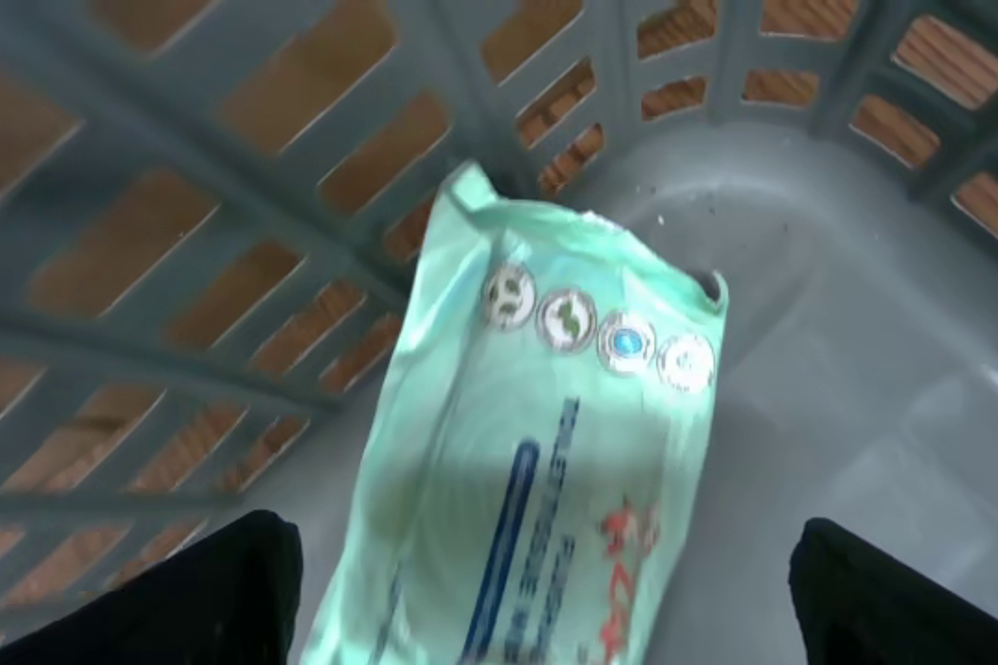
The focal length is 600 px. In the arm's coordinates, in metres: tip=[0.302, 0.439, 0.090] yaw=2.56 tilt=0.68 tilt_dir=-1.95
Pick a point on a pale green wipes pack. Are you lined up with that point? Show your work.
Pale green wipes pack: at (535, 449)
Going straight down, the gripper lands at: (559, 525)
Offset right in the image ≈ -0.005 m
Offset up in the image ≈ 0.016 m
Image right, in the arm's axes = (cos(yaw), sin(yaw)) = (cos(2.56), sin(2.56)) = (-0.836, 0.549)
Image up, in the arm's axes = (-sin(yaw), cos(yaw)) = (-0.549, -0.836)
Move = offset right × image right + offset up × image up = -0.005 × (-0.836, 0.549) + 0.016 × (-0.549, -0.836) = (-0.005, -0.016) m
Target = tip + move = (0.302, 0.439) + (-0.005, -0.016) = (0.297, 0.423) m
Length of the move = √((-0.005)² + (-0.016)²) = 0.017 m
Lined up (within 0.02 m)? 0.017 < 0.02, so yes
